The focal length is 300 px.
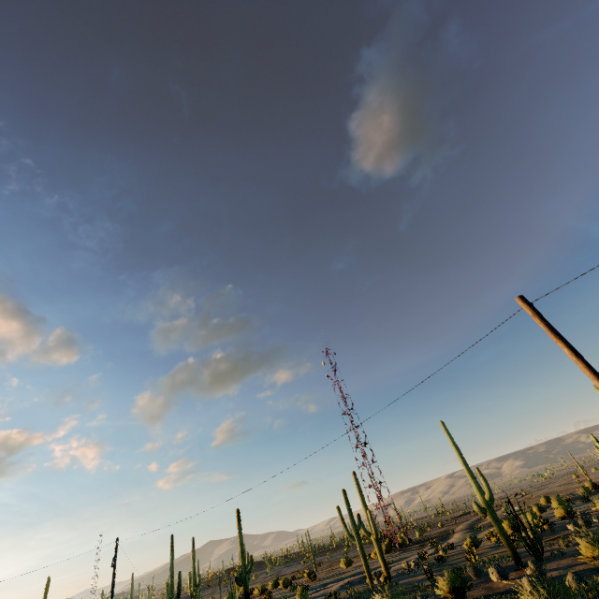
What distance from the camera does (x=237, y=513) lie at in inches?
1335

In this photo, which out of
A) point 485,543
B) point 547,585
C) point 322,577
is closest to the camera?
point 547,585

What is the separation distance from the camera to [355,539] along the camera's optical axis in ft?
98.1

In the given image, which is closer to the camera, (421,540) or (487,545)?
(487,545)

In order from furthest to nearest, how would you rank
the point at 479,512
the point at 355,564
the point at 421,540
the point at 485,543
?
1. the point at 421,540
2. the point at 355,564
3. the point at 485,543
4. the point at 479,512

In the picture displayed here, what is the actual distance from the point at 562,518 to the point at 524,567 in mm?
29364

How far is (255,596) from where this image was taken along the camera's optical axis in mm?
63000

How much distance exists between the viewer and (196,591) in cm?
4003

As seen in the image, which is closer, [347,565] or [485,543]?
[485,543]

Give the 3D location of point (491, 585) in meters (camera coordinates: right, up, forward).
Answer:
(12.44, -18.50, 19.38)

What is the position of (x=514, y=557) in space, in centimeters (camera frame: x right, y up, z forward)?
(1568, -1882, 2186)

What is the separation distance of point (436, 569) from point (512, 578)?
13069mm

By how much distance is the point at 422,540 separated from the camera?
71.9 m

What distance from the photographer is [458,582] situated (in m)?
18.0

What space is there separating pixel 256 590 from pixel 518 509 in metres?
66.2

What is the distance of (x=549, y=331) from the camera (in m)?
7.33

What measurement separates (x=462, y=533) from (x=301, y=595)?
5332 centimetres

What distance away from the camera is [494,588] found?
18.7 metres

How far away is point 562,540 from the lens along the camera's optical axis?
24.1 metres

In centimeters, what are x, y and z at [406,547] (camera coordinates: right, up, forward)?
(2438, -5652, 6812)

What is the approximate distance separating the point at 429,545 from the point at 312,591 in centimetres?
3492

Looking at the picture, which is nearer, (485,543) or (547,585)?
(547,585)

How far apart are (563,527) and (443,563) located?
14.4 m
